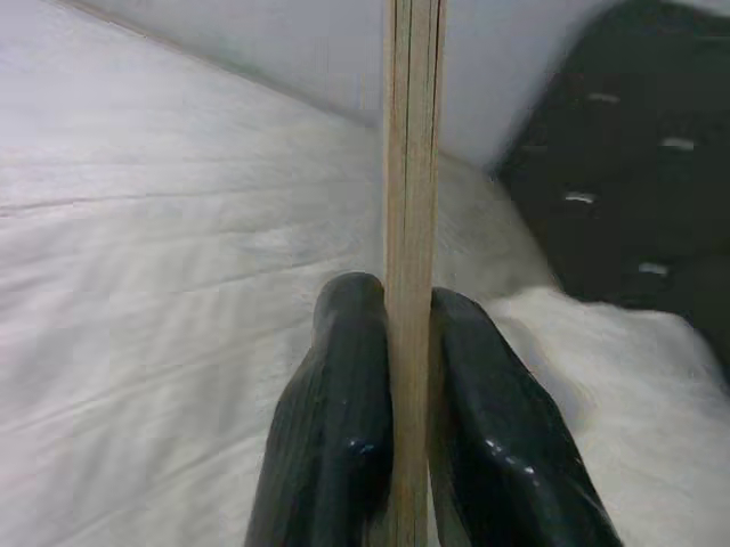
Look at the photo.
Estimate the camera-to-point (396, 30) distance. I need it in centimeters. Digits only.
7.9
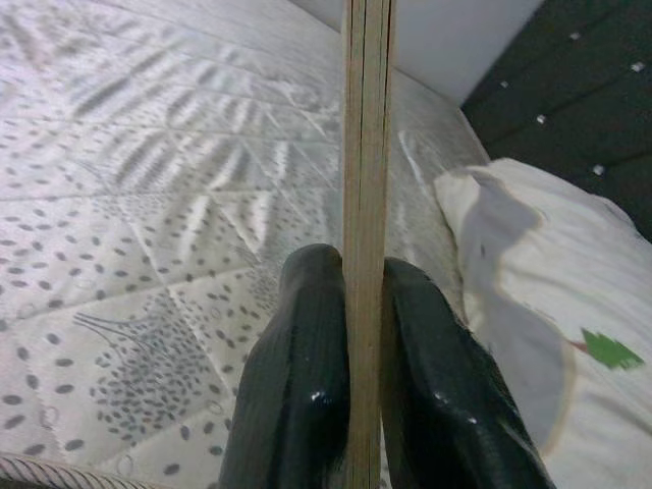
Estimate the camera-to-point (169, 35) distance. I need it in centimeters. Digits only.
64.7
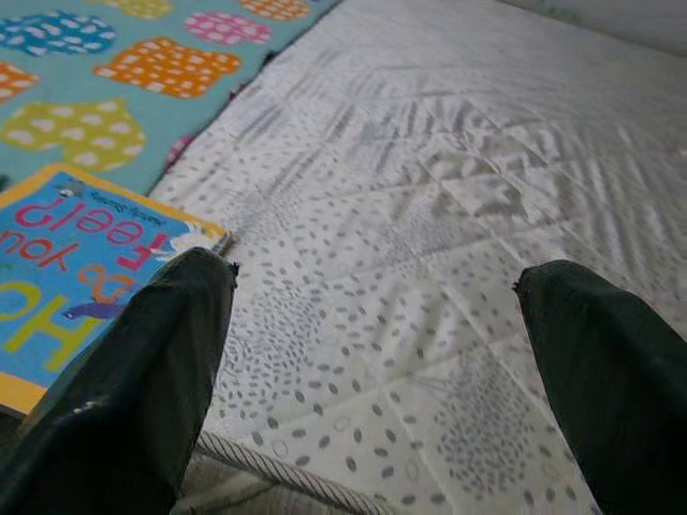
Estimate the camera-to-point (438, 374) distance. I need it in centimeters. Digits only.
31.7
